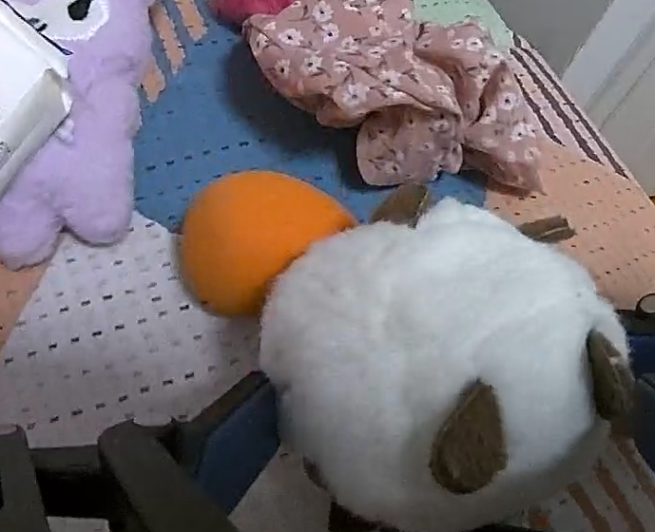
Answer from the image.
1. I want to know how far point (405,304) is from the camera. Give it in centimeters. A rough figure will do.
Point (405,304) sits about 14 centimeters away.
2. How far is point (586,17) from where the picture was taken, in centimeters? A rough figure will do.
Around 76 centimeters.
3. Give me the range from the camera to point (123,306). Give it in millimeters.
Roughly 198 millimeters.
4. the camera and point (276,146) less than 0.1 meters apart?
no
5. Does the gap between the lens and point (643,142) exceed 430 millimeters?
yes
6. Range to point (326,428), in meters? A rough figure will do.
I'd estimate 0.14 meters.
